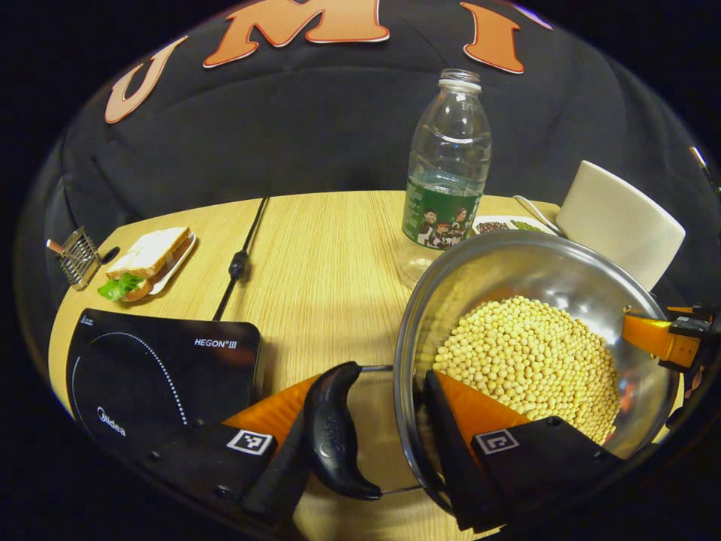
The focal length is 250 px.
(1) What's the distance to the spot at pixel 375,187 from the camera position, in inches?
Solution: 17.1
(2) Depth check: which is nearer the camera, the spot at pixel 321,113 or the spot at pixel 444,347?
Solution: spot at pixel 444,347
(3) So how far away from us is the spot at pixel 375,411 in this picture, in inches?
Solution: 5.7
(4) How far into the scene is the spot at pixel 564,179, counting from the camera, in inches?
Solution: 15.4
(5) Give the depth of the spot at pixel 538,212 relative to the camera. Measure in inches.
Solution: 13.0
